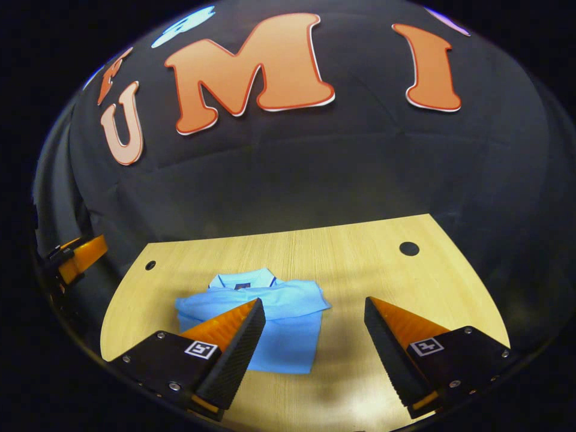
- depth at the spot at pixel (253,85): 12 in.
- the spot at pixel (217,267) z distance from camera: 20 in.
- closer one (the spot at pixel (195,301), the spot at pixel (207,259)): The spot at pixel (195,301).
